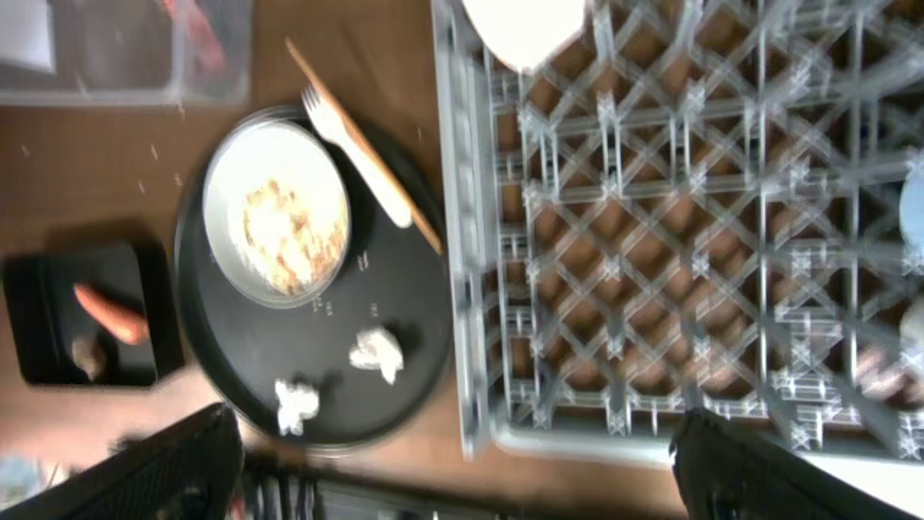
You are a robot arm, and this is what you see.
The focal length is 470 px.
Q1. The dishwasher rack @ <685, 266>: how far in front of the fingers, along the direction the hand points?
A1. About 263 millimetres.

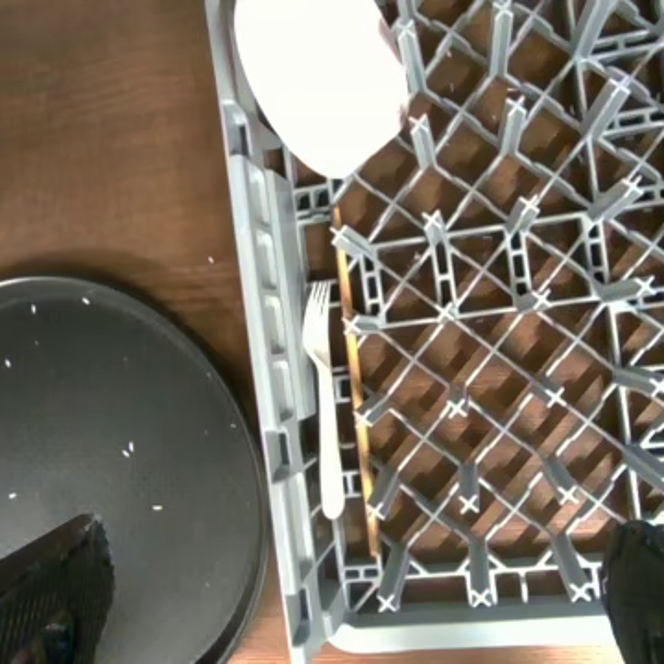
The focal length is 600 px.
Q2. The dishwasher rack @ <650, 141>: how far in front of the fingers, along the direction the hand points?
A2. About 330 millimetres.

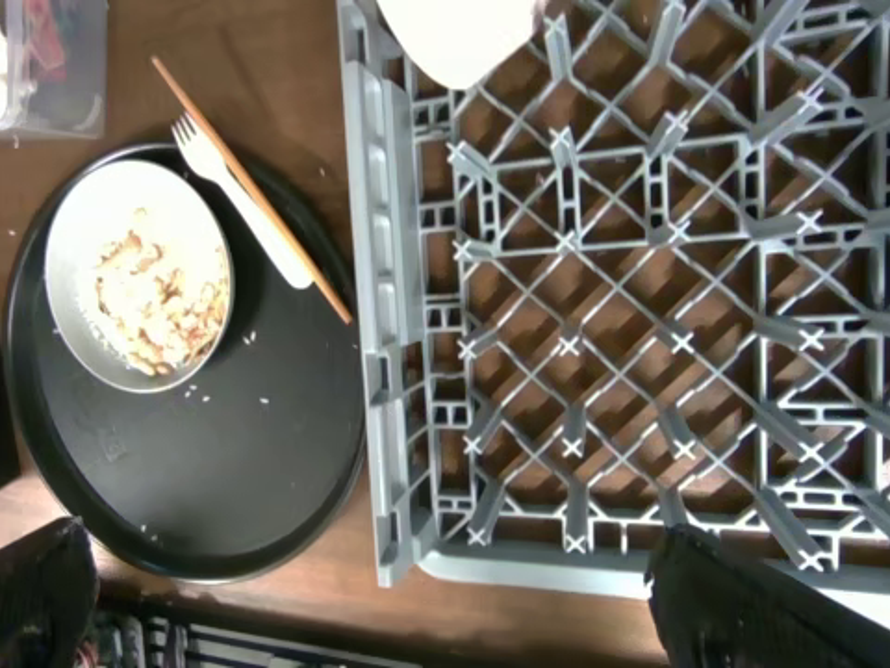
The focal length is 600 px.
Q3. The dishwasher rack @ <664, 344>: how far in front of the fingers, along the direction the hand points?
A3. About 264 millimetres.

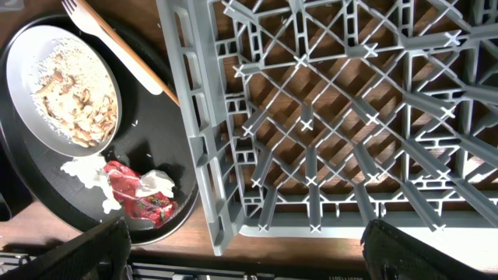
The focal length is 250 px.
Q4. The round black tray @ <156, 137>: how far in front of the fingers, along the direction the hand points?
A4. About 259 millimetres.

